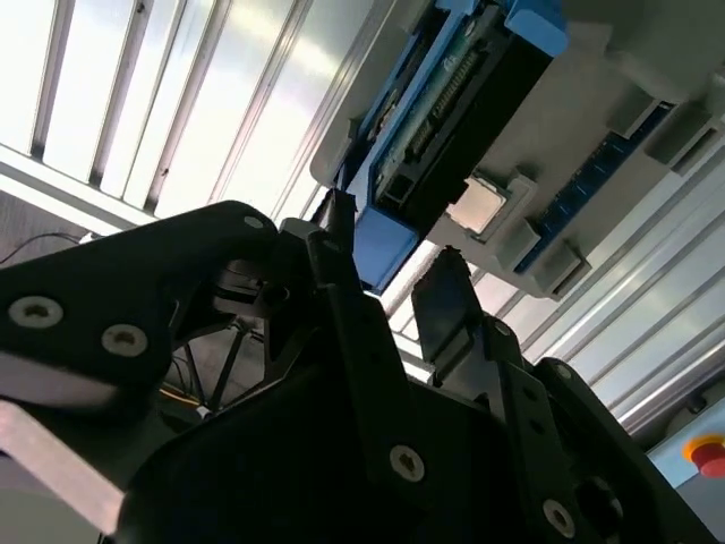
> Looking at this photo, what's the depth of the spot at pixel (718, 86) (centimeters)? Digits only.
26
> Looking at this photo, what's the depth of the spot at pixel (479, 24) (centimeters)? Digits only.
13
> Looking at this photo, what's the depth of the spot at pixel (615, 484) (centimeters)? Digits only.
9
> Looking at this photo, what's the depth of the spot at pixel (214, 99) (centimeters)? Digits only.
29
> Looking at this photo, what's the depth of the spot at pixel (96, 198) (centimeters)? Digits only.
32
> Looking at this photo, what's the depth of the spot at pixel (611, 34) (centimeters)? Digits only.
14
